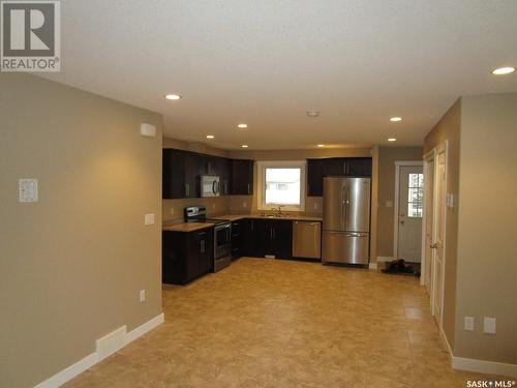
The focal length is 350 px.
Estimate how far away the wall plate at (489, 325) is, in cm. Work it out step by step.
Edges: (489, 317), (489, 334)
Actual span ≈ 14.7 cm
Span in the image = 334 - 317 = 17 px
Distance = focal length · actual span / span in the image = 350 · 14.7 / 17 = 302.6 cm
